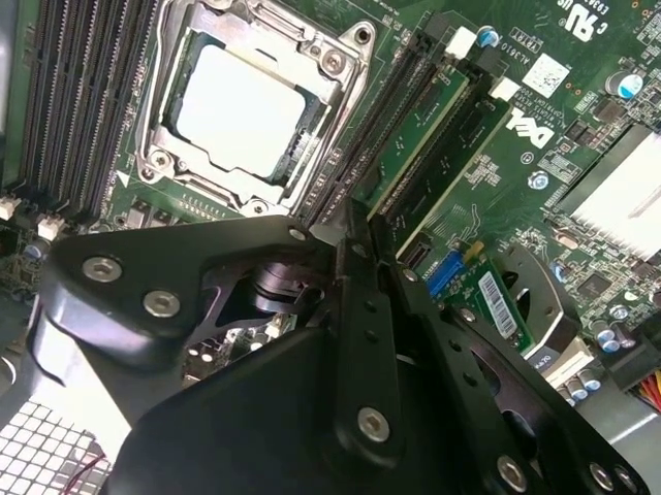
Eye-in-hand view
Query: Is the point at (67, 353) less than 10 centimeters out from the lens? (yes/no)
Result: Yes
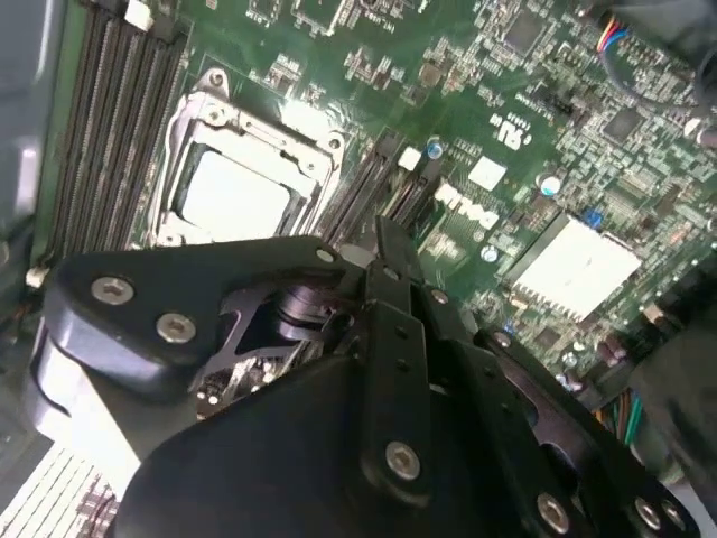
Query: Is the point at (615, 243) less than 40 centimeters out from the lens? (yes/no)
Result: Yes
